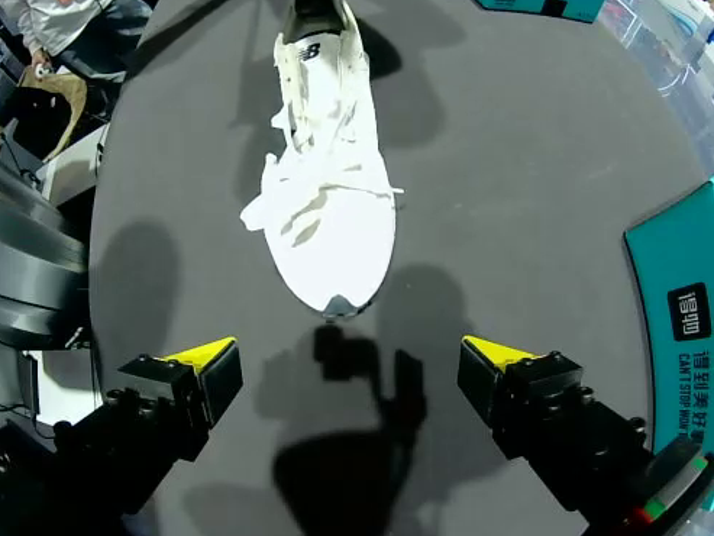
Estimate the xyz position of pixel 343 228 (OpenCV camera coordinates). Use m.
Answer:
(-0.009, -0.027, 0.209)

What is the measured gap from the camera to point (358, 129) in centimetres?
20.7

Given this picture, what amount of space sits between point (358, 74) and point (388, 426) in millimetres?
281

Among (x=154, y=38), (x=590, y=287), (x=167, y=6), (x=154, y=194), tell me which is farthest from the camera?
(x=167, y=6)

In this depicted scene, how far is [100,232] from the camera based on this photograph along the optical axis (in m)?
0.277

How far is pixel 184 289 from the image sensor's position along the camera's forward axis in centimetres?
26.0

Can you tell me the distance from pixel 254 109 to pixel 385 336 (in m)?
0.277

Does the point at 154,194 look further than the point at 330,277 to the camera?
Yes

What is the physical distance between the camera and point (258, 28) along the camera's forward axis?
33.6cm

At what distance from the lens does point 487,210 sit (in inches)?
10.38

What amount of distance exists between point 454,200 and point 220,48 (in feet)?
1.276

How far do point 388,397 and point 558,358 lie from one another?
0.183 metres

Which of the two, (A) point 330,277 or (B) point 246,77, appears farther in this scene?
(B) point 246,77

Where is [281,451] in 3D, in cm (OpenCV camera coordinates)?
(-6.3, 16.1, 22.7)

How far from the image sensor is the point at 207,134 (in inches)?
11.64

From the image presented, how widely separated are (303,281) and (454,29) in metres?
0.396

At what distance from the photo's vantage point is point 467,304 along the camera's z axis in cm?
24.8

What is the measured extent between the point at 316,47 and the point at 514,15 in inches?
16.06

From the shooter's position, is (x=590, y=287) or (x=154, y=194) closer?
(x=590, y=287)

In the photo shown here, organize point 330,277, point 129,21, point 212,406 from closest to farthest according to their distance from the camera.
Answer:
point 212,406
point 330,277
point 129,21

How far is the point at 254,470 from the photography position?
22.3 cm

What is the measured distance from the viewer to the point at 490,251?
0.840ft

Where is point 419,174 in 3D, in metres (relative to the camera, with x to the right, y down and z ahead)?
(0.059, -0.086, 0.274)
